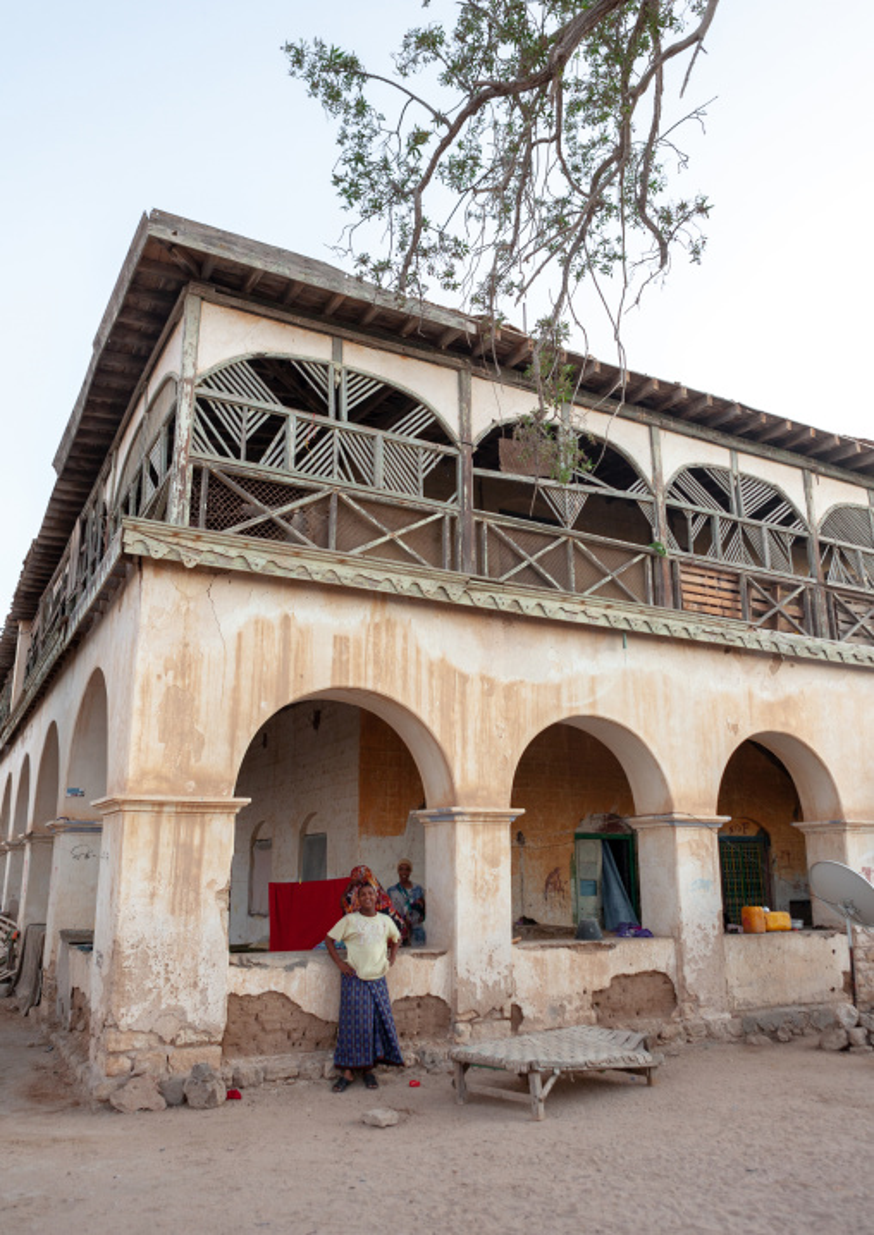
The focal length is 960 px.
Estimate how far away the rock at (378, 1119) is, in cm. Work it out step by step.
Opposite edges: (361, 1118), (400, 1118)
Actual span ~ 25.3 cm
Span in the image = 400 - 361 = 39 px
Depth = focal length * actual span / span in the image = 960 * 25.3 / 39 = 622.8 cm
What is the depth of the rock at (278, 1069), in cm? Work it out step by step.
Opposite edges: (263, 1072), (299, 1066)
Actual span ~ 28.1 cm
Span in the image = sqrt((299 - 263)**2 + (1072 - 1066)**2) = 36 px
Depth = focal length * actual span / span in the image = 960 * 28.1 / 36 = 749.3 cm
